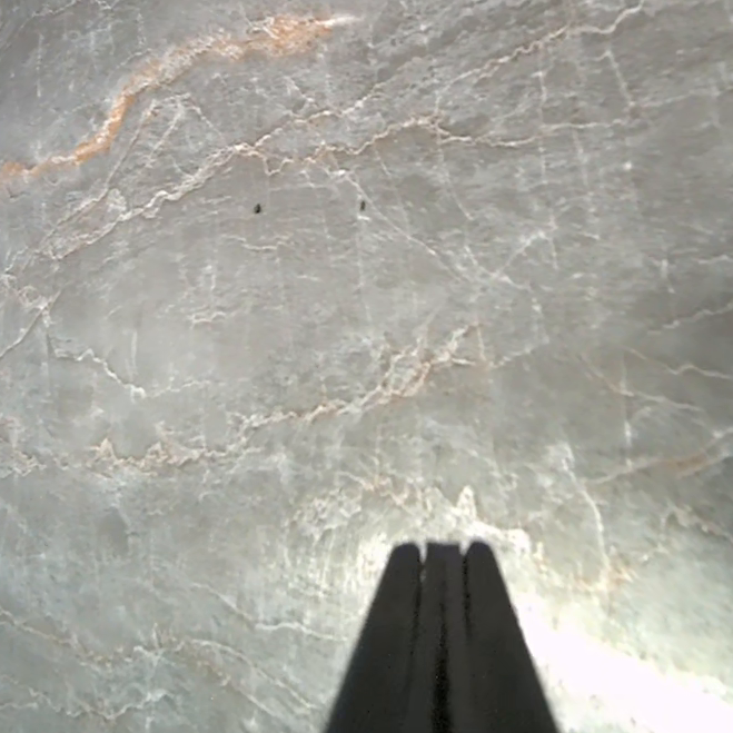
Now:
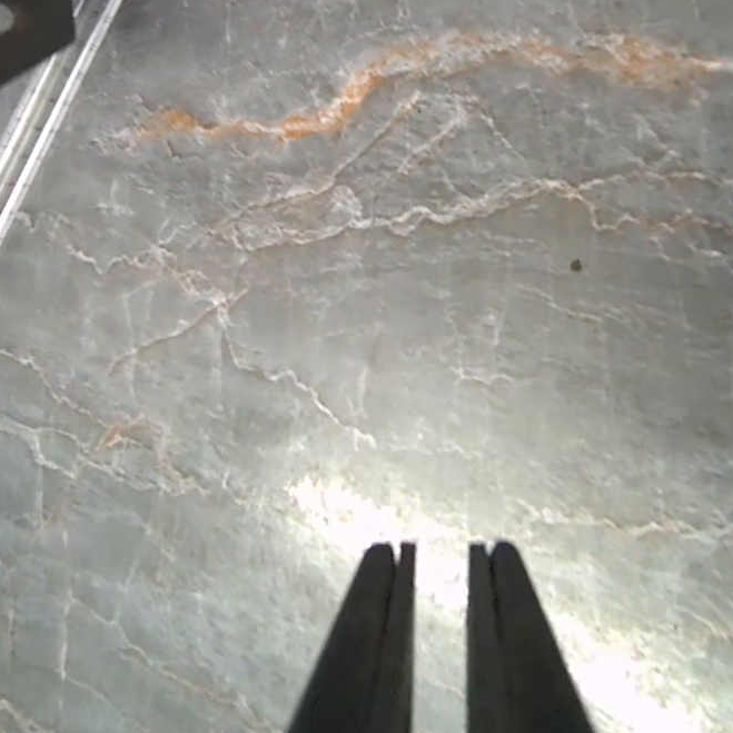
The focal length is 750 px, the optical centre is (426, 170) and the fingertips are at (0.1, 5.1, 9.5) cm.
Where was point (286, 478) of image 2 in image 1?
[92, 440]
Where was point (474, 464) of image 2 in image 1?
[206, 391]
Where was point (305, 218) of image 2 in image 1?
[92, 222]
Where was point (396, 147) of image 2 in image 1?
[143, 148]
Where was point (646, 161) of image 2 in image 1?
[294, 111]
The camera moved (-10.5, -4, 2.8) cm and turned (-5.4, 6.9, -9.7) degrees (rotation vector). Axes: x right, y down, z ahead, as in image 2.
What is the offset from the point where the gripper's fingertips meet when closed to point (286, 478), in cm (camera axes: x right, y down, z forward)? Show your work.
In image 1: (92, 440)
Lens distortion: small
Without the rotation = (92, 440) rotated by (5.4, -6.9, 9.7) degrees = (-49, 308)
Parallax in x = -49 - 286 = -335 px
Pixels from centre = -49 - 426 = -475 px
Depth = (focal length · move right - pixels from centre · move ahead) / parallax = (750 · (-10.5) - (-475) · 2.8) / (-335) = (-7875 - (-1330)) / (-335) = -6545 / (-335) = 19.5 cm
Right of the camera ≈ -3.7 cm
Down from the camera ≈ 7.5 cm
From the fingertips = (right, down, depth) - fingertips = (-3.7, 7.5, 19.5) - (0.1, 5.1, 9.5) = (-3.8, 2.4, 10.0) cm
Between the fingers? no
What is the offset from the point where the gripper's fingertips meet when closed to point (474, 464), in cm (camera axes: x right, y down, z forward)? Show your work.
In image 1: (206, 391)
Lens distortion: small
Without the rotation = (206, 391) rotated by (5.4, -6.9, 9.7) degrees = (80, 276)
Parallax in x = 80 - 474 = -394 px
Pixels from centre = 80 - 426 = -346 px
Depth = (focal length · move right - pixels from centre · move ahead) / parallax = (750 · (-10.5) - (-346) · 2.8) / (-394) = (-7875 - (-968.8)) / (-394) = -6906.2 / (-394) = 17.5 cm
Right of the camera ≈ 1.1 cm
Down from the camera ≈ 6.4 cm
From the fingertips = (right, down, depth) - fingertips = (1.1, 6.4, 17.5) - (0.1, 5.1, 9.5) = (1.0, 1.3, 8.0) cm
Between the fingers? no
